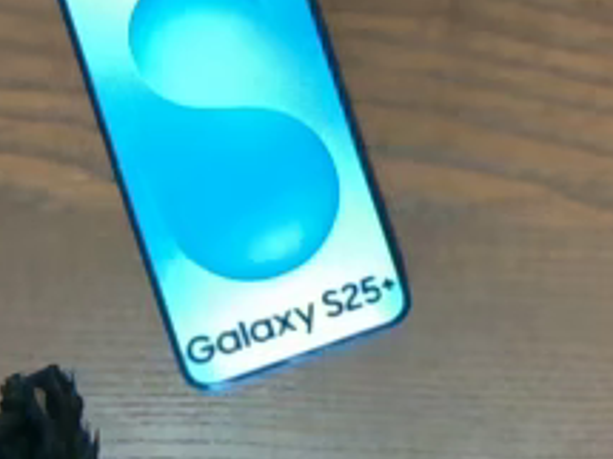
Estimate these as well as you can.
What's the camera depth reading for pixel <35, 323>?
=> 12.5 inches
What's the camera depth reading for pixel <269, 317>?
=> 12.1 inches
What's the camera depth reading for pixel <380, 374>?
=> 12.4 inches
